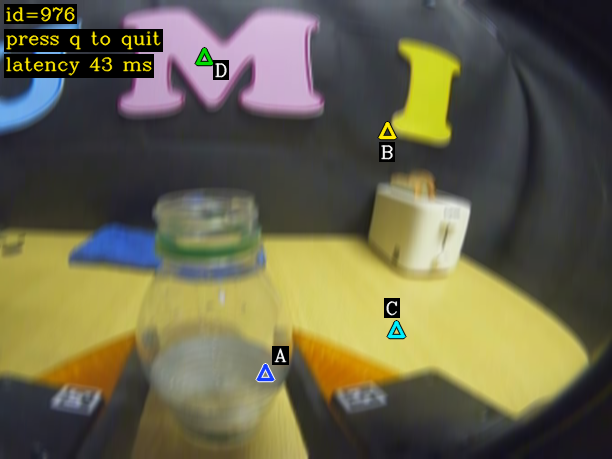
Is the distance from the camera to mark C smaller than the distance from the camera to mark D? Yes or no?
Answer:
Yes.
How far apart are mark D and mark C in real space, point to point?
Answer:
24.0 in.
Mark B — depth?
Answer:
25.0 in.
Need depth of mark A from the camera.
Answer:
3.8 in.
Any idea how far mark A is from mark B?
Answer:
25.9 in.
